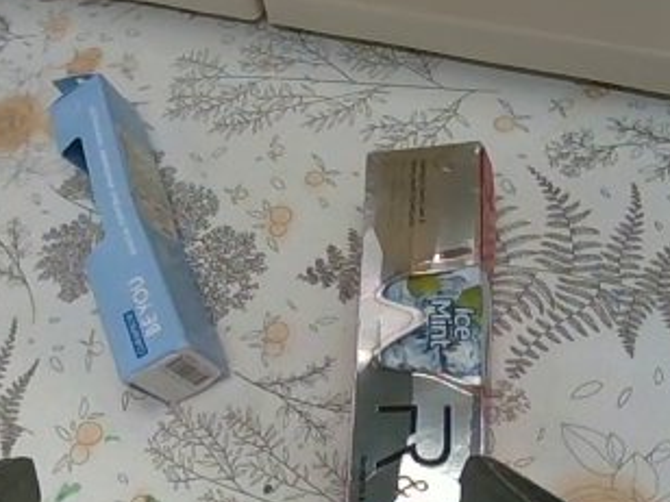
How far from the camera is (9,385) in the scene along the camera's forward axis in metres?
0.384

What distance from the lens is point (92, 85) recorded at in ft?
1.346

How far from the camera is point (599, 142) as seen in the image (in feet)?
1.271

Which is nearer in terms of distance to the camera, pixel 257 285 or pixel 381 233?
pixel 381 233

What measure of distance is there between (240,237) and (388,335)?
113 mm

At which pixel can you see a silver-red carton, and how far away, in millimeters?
(425,383), 303 millimeters

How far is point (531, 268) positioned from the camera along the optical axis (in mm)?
363

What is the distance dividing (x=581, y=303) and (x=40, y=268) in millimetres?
252

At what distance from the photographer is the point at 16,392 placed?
1.253 ft

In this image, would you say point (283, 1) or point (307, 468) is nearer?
point (307, 468)

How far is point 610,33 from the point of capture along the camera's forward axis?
38.1 cm

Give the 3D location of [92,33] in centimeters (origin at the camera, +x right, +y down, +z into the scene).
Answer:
(-13.7, -12.2, 49.1)

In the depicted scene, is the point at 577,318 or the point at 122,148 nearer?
the point at 577,318

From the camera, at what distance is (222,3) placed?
459 millimetres

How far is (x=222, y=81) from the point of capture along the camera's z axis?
45.2 centimetres

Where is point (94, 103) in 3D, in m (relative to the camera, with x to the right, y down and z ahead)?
(-0.113, -0.069, 0.404)

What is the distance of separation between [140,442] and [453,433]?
0.465ft

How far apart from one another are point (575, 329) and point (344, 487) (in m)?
0.110
